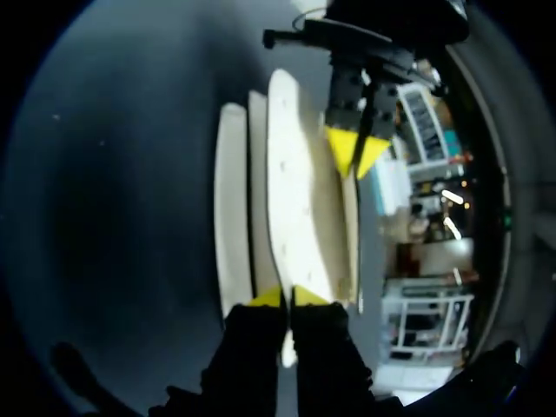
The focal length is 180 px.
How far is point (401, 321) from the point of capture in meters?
2.522

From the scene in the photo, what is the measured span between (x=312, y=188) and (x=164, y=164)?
117mm

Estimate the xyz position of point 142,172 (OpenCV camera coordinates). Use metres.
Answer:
(-0.090, -0.027, 0.088)

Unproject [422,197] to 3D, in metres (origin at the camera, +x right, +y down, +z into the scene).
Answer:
(2.638, -0.364, 2.883)

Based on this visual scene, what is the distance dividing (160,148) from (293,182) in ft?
0.327

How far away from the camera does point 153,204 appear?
0.304 feet

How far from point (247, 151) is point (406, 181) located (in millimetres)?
1649

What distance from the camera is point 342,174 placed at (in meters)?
0.146

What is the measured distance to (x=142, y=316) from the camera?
0.074 metres

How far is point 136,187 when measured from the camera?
3.33 inches

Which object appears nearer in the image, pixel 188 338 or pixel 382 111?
pixel 188 338

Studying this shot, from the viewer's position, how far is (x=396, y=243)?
329.9 centimetres

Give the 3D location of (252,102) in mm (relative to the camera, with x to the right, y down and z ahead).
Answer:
(-34, -115, 158)

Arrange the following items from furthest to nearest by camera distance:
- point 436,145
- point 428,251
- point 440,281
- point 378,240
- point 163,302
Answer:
point 428,251, point 440,281, point 436,145, point 378,240, point 163,302

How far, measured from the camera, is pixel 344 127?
119 mm

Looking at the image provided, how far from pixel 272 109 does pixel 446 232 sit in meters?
3.909

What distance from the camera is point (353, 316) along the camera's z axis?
0.931 ft

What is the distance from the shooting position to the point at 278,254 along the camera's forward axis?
0.370 feet

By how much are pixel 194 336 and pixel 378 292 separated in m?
0.457

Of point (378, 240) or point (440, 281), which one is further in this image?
point (440, 281)

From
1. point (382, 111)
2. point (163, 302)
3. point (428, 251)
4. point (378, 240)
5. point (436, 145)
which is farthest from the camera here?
point (428, 251)

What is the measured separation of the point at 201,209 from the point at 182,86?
108 millimetres

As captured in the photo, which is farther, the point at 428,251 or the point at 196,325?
the point at 428,251
